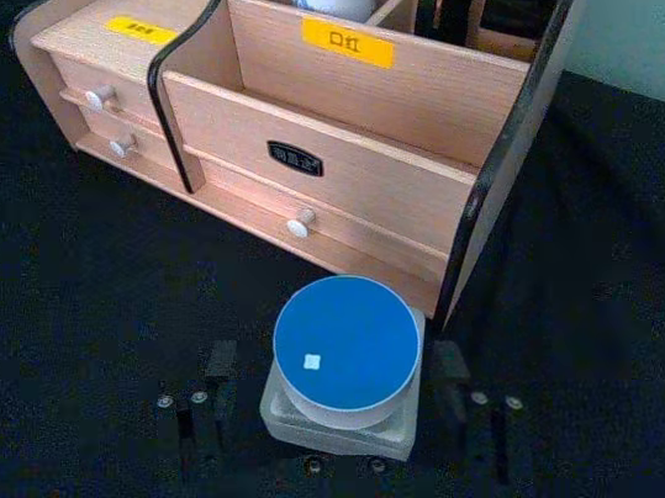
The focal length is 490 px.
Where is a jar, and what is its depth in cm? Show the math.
Pixel: (348, 344)
Endpoints: (348, 276), (348, 429)
Size in the image = 429 - 276 = 153 px
Actual size ≈ 5.6 cm
Depth = focal length · actual size / size in the image = 490 · 5.6 / 153 = 17.9 cm
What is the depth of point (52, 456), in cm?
20.9
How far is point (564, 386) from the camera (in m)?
0.210
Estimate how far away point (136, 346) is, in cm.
24.0
